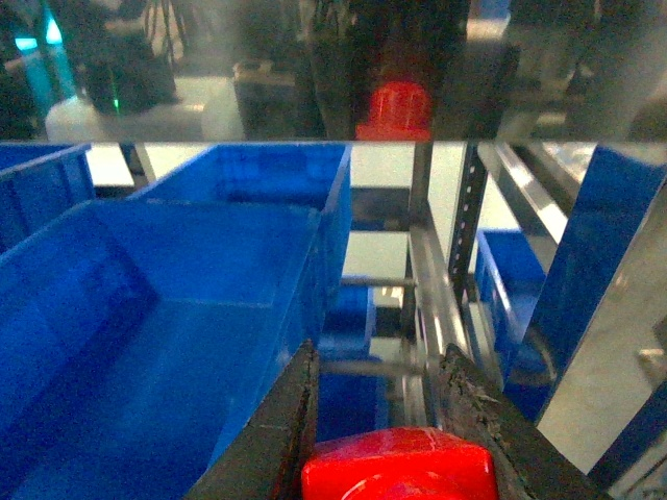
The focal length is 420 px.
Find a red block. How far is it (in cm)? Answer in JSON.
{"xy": [395, 468], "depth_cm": 6.8}
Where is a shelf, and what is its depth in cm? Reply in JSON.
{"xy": [422, 259], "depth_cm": 76.8}
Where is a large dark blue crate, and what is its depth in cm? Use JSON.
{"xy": [178, 313], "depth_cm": 61.3}
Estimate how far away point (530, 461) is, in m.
0.07
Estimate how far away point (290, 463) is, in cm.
6.9
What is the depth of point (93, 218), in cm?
56.1
